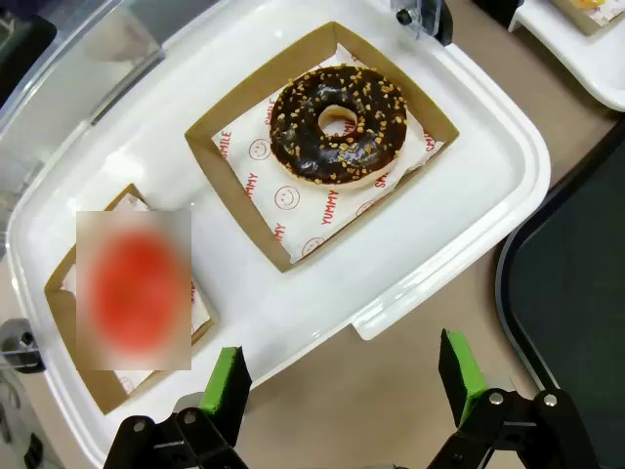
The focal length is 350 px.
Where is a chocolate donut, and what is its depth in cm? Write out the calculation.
Position in the image: (356, 93)
Endpoints: (270, 120), (406, 129)
Apparent size = √((406 - 270)² + (129 - 120)²) = 136 px
True size ≈ 8.9 cm
Distance from the camera = focal length × true size / apparent size = 350 × 8.9 / 136 = 22.9 cm
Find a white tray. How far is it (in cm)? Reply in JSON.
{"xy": [480, 188], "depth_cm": 22.1}
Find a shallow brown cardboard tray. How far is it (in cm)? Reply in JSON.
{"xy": [317, 46], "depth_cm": 24.1}
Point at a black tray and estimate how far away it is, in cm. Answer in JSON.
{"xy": [561, 269], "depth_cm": 20.8}
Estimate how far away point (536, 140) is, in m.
0.199
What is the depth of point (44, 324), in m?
0.273
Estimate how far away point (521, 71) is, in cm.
22.9
